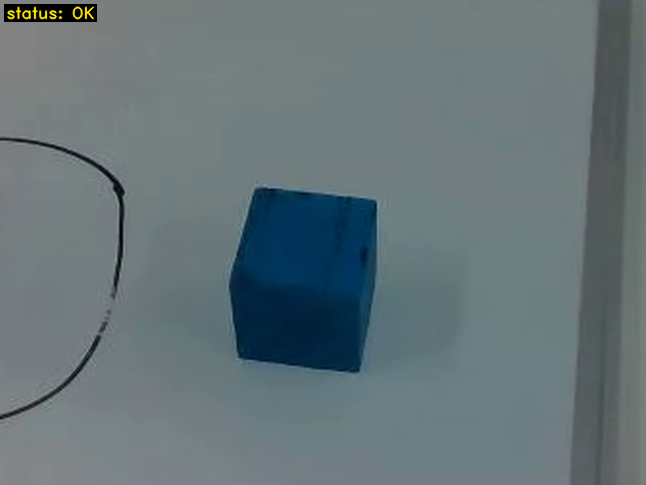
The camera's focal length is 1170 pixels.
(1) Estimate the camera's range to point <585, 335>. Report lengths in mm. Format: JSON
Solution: {"value_mm": 478}
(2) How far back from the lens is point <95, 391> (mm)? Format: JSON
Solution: {"value_mm": 466}
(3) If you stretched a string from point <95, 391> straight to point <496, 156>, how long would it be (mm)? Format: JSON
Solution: {"value_mm": 215}
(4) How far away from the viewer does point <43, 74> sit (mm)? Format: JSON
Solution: {"value_mm": 597}
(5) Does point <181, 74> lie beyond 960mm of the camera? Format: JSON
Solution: {"value": false}
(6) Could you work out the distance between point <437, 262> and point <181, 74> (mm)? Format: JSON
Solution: {"value_mm": 176}
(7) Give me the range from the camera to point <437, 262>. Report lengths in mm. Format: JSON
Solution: {"value_mm": 506}
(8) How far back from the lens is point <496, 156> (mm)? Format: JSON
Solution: {"value_mm": 548}
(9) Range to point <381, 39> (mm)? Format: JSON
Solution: {"value_mm": 609}
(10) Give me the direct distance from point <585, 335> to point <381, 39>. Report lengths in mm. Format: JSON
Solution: {"value_mm": 209}
